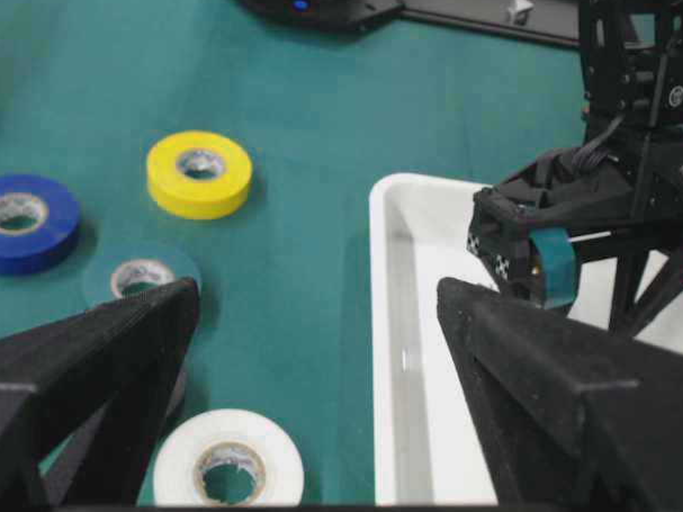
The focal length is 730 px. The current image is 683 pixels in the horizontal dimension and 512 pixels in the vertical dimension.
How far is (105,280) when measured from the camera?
0.43m

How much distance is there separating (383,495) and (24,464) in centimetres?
28.7

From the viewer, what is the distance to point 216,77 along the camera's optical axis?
0.62 m

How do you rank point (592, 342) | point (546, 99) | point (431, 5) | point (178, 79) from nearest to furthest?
1. point (592, 342)
2. point (178, 79)
3. point (546, 99)
4. point (431, 5)

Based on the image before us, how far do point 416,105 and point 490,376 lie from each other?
544 mm

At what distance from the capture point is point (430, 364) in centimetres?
45.7

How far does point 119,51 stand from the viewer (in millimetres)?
622

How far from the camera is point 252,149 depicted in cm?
56.7

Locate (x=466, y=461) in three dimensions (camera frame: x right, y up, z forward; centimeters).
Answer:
(7.1, -11.7, 41.5)

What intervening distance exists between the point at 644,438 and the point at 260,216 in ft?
1.48

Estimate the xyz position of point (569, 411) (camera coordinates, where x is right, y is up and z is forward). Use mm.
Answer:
(28, -19, 89)

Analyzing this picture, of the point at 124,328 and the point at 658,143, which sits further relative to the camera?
the point at 658,143

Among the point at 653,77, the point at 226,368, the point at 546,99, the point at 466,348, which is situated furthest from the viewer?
the point at 546,99

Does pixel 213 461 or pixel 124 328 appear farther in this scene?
pixel 213 461

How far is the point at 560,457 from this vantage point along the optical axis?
0.390 ft

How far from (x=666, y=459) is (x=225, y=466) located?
33.1cm

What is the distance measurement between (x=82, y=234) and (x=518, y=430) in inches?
15.97

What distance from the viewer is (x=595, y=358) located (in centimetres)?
9.8

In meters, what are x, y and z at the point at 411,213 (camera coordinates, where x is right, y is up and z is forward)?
(0.050, 0.030, 0.521)

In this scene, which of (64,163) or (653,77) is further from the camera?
(64,163)

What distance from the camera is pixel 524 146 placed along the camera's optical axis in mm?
637

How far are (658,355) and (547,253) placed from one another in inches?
9.50

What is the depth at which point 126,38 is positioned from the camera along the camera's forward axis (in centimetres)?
63.6
